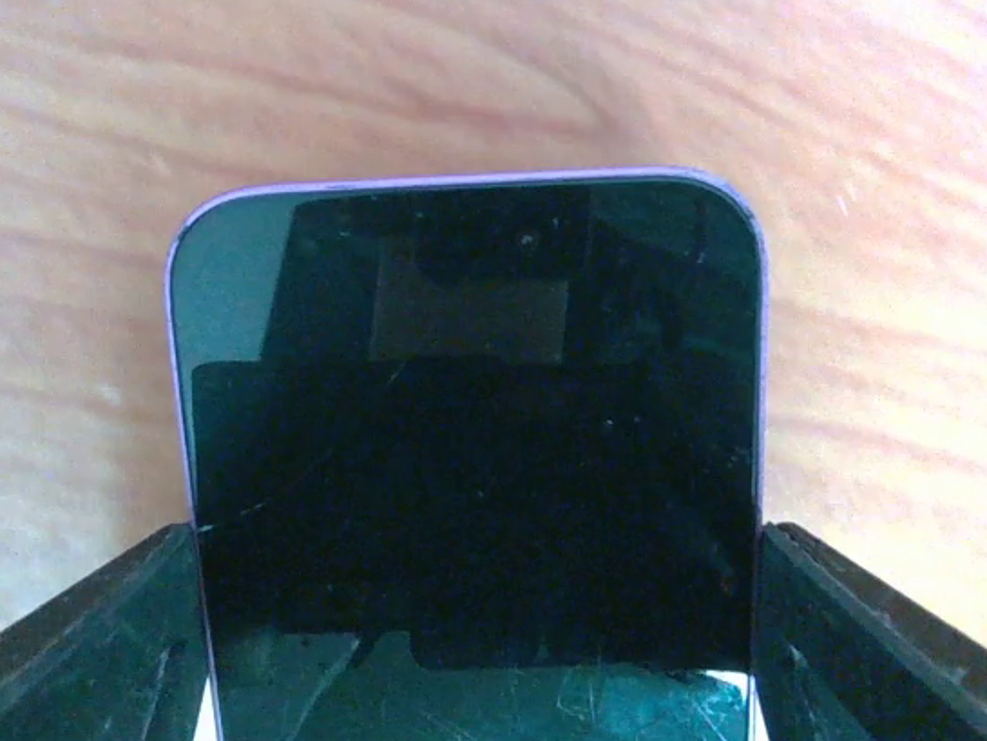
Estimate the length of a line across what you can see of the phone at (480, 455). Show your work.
True span ≈ 7.1 cm
Edges: (185, 455), (757, 455)
Apparent span = 757 − 185 = 572 px
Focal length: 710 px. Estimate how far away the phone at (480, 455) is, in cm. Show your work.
Distance = focal length × true span / apparent span = 710 × 7.1 / 572 = 8.8 cm
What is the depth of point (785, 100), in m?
0.104
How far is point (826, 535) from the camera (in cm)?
11.6
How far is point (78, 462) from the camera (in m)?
0.093
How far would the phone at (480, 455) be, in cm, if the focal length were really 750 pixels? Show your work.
Distance = focal length × true span / apparent span = 750 × 7.1 / 572 = 9.3 cm
